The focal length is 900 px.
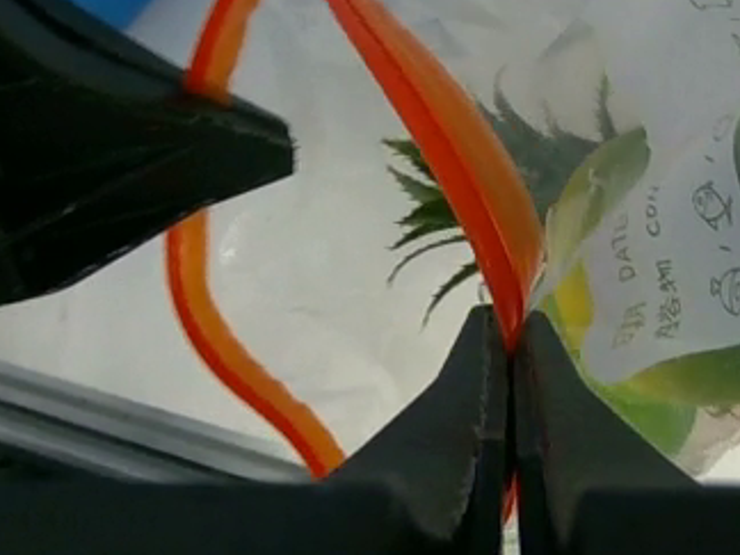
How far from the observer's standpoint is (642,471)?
0.263 feet

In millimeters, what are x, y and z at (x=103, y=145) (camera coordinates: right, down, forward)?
(-61, -31, 219)

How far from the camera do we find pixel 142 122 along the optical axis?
219mm

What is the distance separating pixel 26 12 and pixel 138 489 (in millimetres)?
177

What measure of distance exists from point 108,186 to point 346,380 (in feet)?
0.928

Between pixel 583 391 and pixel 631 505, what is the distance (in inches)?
2.81

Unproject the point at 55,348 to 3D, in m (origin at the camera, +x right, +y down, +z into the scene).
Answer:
(-0.188, 0.042, 0.586)

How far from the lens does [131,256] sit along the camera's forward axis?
546mm

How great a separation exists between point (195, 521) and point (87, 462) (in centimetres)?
57.0

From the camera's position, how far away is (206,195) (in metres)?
0.251

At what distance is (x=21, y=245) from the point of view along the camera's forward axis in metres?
0.221

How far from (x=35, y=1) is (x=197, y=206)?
0.070 metres

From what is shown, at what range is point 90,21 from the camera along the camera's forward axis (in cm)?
21.8

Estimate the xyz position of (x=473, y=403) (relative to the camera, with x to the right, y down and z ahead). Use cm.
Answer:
(1.2, 1.4, 10.2)

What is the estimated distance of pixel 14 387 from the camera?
0.608m

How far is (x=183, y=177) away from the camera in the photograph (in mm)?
241

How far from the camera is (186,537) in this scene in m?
0.036
